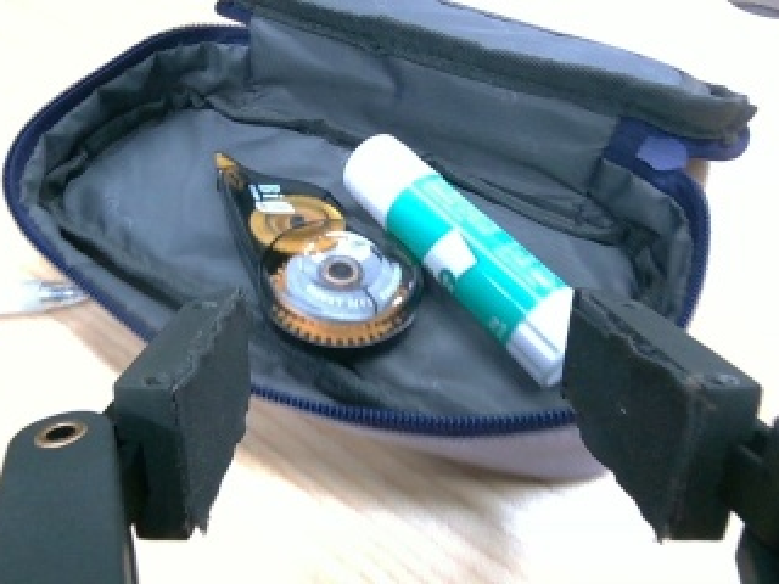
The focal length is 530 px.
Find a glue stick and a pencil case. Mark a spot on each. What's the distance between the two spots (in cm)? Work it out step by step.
Glue stick: at (492, 273), depth ≈ 14.9 cm
Pencil case: at (561, 125), depth ≈ 17.1 cm
Offset across the image ≈ 5.6 cm
Depth offset = 17.1 − 14.9 = 2.2 cm
Straight-line distance = √(offset across the image² + depth offset²) = √(5.6² + 2.2²) = 6.0 cm
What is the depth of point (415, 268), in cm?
16.2
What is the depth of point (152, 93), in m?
0.220
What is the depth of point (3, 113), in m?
0.255
